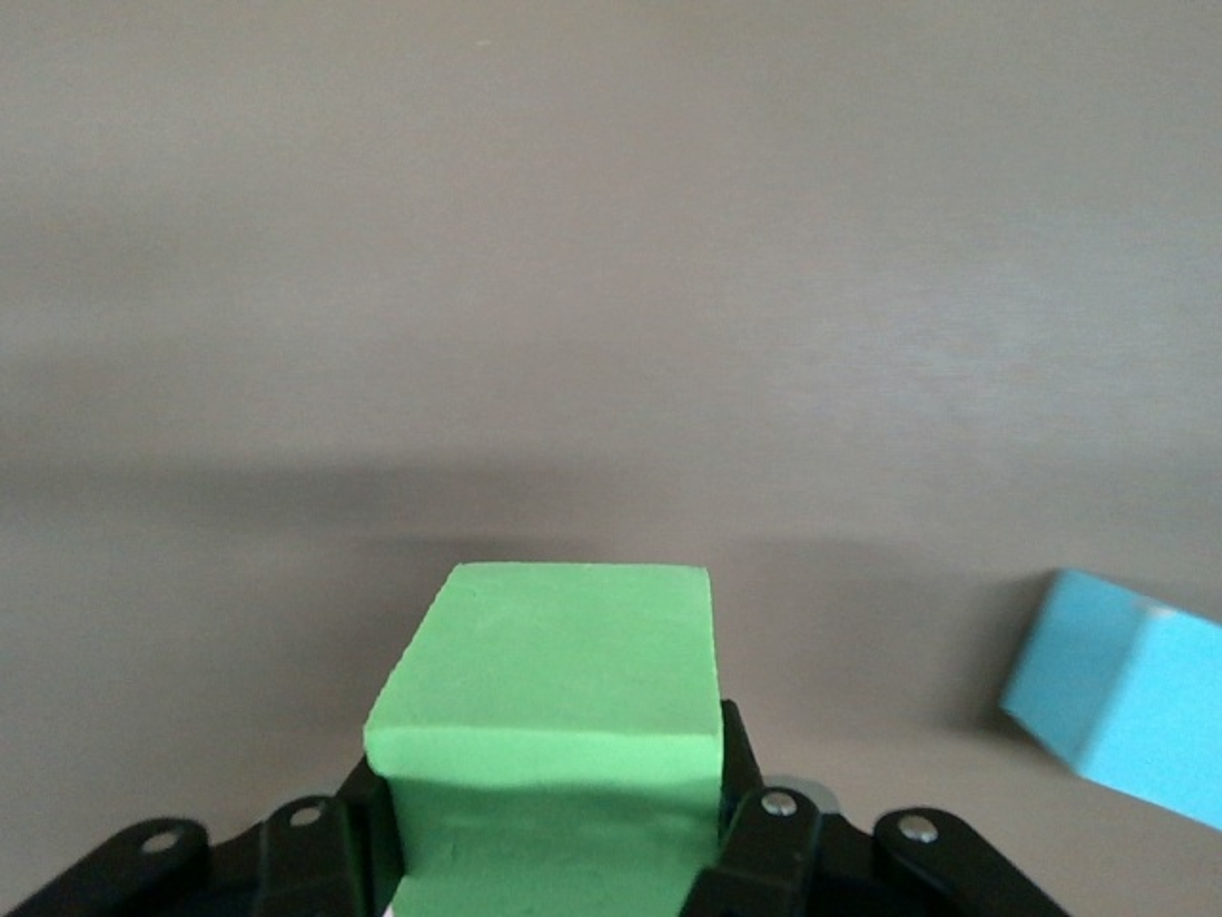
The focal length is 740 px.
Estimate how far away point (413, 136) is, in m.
0.30
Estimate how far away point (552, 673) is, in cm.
13.4
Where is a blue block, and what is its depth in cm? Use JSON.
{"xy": [1127, 698], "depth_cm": 23.3}
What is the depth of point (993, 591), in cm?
29.3
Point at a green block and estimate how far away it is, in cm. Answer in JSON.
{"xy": [550, 746], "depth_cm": 11.9}
